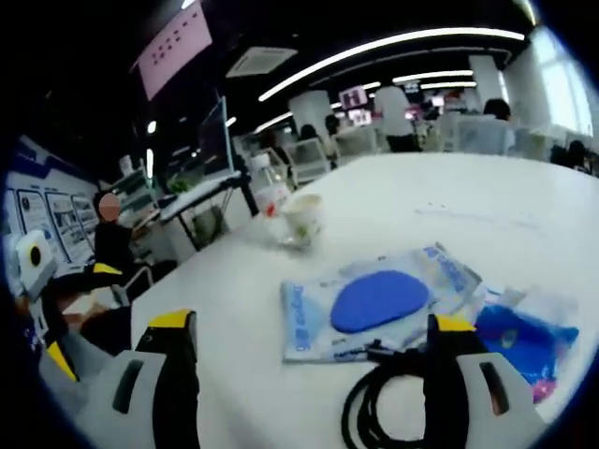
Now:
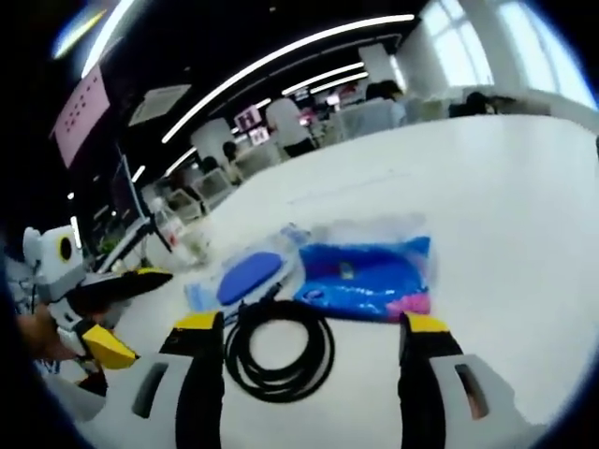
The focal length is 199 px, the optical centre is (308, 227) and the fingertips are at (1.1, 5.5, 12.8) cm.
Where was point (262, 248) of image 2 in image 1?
[402, 267]
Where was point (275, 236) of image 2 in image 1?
[421, 256]
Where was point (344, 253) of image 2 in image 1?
[520, 323]
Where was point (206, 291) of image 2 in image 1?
[312, 300]
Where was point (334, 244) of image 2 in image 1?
[517, 311]
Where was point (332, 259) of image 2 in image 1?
[507, 325]
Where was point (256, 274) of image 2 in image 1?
[395, 304]
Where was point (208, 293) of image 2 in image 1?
[315, 304]
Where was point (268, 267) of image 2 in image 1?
[411, 299]
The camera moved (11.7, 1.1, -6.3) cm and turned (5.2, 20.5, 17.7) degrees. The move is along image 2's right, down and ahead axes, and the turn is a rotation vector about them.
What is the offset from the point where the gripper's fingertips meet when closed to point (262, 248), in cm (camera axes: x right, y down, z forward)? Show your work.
Same point in image 1: (402, 267)
Lens distortion: too large to triangulate
Depth by eye ≈ 31.4 cm
Right of the camera ≈ -7.5 cm
Down from the camera ≈ 3.3 cm
From the fingertips = (right, down, depth) - fingertips = (-7.5, 3.3, 31.4) - (1.1, 5.5, 12.8) = (-8.6, -2.2, 18.6) cm
Is that point where the fingertips would close? no
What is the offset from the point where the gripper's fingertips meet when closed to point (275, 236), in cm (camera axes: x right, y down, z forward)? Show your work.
Same point in image 1: (421, 256)
Lens distortion: too large to triangulate
Depth by eye ≈ 32.7 cm
Right of the camera = (x - centre x) · depth / focal length = (275 - 308) · 32.7 / 199 = -5.4 cm
Down from the camera = (y - centre y) · depth / focal length = (236 - 227) · 32.7 / 199 = 1.5 cm
From the fingertips = (right, down, depth) - fingertips = (-5.4, 1.5, 32.7) - (1.1, 5.5, 12.8) = (-6.5, -4.0, 19.9) cm
Is that point where the fingertips would close? no
